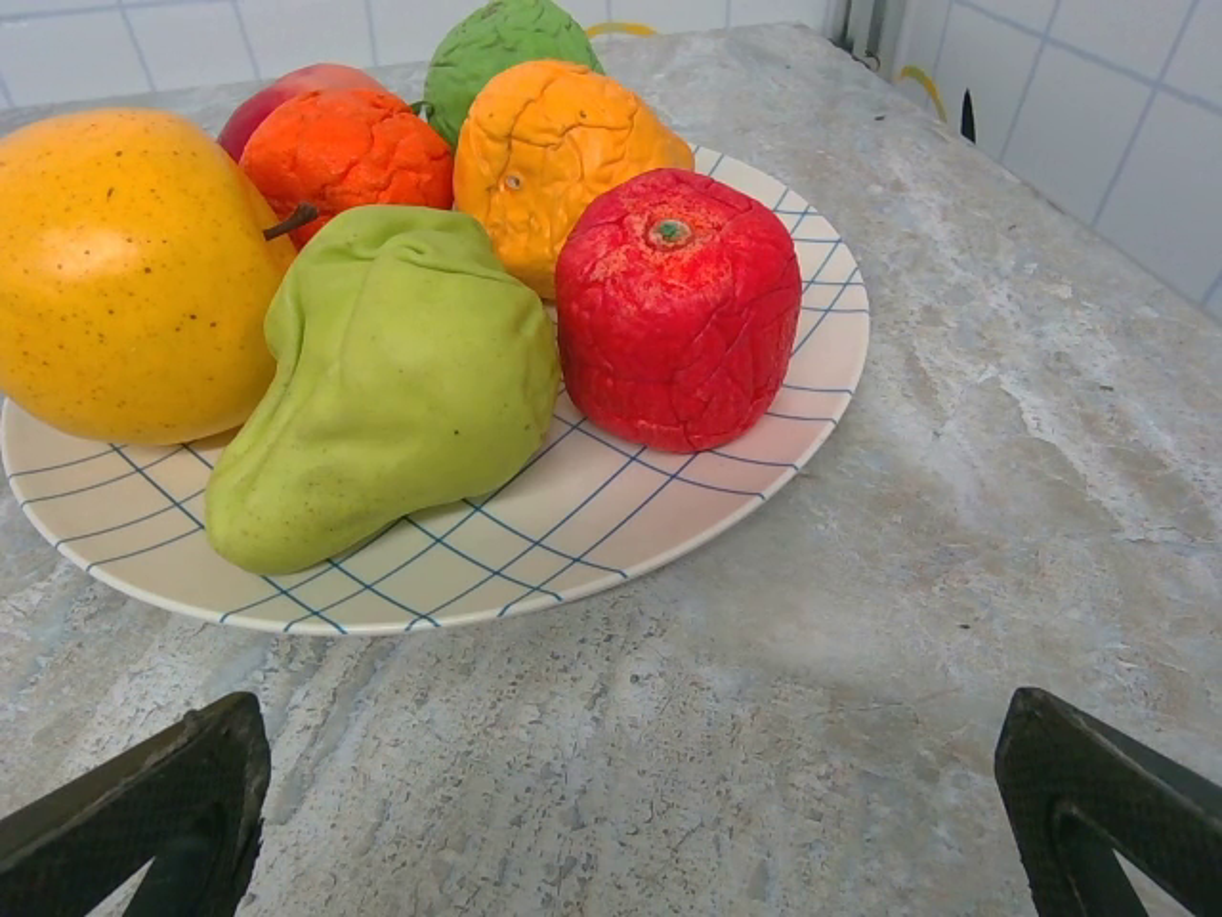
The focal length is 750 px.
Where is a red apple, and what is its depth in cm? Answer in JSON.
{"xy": [678, 306], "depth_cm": 15.0}
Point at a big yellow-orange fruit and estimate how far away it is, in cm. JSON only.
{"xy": [125, 270], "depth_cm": 15.4}
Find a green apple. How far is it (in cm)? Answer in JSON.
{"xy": [499, 42], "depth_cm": 23.9}
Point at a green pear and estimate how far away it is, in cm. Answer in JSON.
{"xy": [392, 384], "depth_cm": 13.9}
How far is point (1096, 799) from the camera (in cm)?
7.5
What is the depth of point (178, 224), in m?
0.159
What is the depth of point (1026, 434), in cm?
19.7
